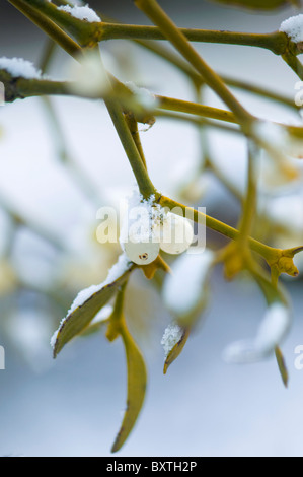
Check which of the green stem seen at (194, 37) and the mistletoe leaf seen at (132, 387) is farther from the camera. -> mistletoe leaf
To pick up the berry cluster with snow seen at (152, 230), how wide is it across (centimetres)? Just the number. -> 1.6
Looking at this photo, what's the depth of the berry cluster with snow seen at (152, 230) (centimetres)? Just the number. -> 15.8
